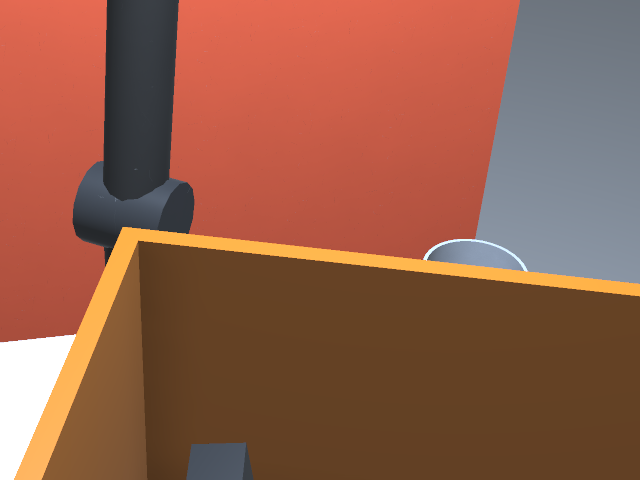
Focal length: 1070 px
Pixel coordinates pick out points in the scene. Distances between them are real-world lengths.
[INFO] dist the spot at pixel column 161, row 374 to the spot at pixel column 293, row 296: 4.5 inches.
[INFO] farther object (the spot at pixel column 418, row 336 | the spot at pixel column 223, row 47): The spot at pixel column 223, row 47.
[INFO] depth reading for the spot at pixel column 293, row 296: 25.6 inches.
[INFO] lens-to-spot at pixel column 364, row 247 distance: 48.8 inches.
[INFO] direct distance the spot at pixel column 418, row 336–the spot at pixel column 289, row 86: 19.3 inches.
[INFO] spatial distance the spot at pixel column 114, row 413 to the spot at pixel column 364, row 247: 25.4 inches.
[INFO] the spot at pixel column 289, row 86/the spot at pixel column 114, row 413 closer to camera: The spot at pixel column 114, row 413.
